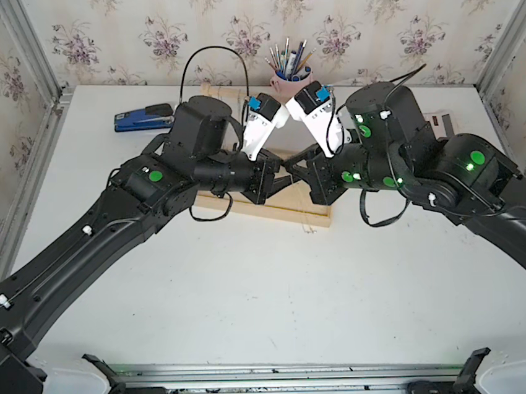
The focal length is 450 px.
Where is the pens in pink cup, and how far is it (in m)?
(290, 65), 1.137 m
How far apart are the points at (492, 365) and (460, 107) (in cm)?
73.5
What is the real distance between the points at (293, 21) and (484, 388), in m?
0.838
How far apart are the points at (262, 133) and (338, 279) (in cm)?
43.0
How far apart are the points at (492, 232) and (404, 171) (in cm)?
9.9
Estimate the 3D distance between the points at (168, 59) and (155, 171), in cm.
70.3
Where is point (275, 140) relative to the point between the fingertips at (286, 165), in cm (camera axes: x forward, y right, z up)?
-3.0, -1.7, 3.8
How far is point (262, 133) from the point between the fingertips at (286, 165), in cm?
6.6
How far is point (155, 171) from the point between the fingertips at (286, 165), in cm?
20.4
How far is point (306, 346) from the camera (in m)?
0.820
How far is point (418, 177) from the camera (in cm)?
45.7
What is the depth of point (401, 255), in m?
0.919
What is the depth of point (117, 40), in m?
1.145
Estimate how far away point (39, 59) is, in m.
1.144
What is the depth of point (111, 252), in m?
0.567
